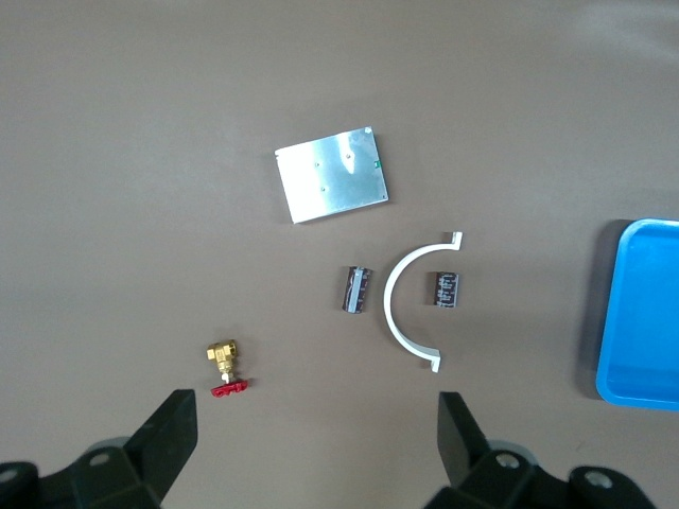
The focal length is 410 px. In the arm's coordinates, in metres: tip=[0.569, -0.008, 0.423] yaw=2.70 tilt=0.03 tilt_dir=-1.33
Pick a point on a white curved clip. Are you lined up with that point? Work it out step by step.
White curved clip: at (425, 352)
Going straight down, the gripper lands at: (341, 281)
Gap right in the picture ≈ 0.118 m
Gap up in the picture ≈ -0.100 m
Picture right, in the arm's axes = (cos(yaw), sin(yaw)) = (cos(2.70), sin(2.70)) = (-0.904, 0.427)
Picture up, in the arm's axes = (-sin(yaw), cos(yaw)) = (-0.427, -0.904)
Move = gap right × picture right + gap up × picture up = 0.118 × (-0.904, 0.427) + (-0.100) × (-0.427, -0.904) = (-0.064, 0.141) m
Target = tip + move = (0.569, -0.008) + (-0.064, 0.141) = (0.505, 0.133) m
Distance to move = √((-0.064)² + 0.141²) = 0.155 m
Lined up (within 0.02 m)? 0.155 ≥ 0.02, so no
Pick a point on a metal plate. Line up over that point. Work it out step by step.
Metal plate: at (331, 175)
Going straight down, the gripper lands at: (341, 281)
Gap right in the picture ≈ -0.008 m
Gap up in the picture ≈ 0.146 m
Picture right, in the arm's axes = (cos(yaw), sin(yaw)) = (cos(2.70), sin(2.70)) = (-0.904, 0.427)
Picture up, in the arm's axes = (-sin(yaw), cos(yaw)) = (-0.427, -0.904)
Move = gap right × picture right + gap up × picture up = -0.008 × (-0.904, 0.427) + 0.146 × (-0.427, -0.904) = (-0.055, -0.135) m
Target = tip + move = (0.569, -0.008) + (-0.055, -0.135) = (0.514, -0.143) m
Distance to move = √((-0.055)² + (-0.135)²) = 0.146 m
Lined up before the move (within 0.02 m)? 0.146 ≥ 0.02, so no
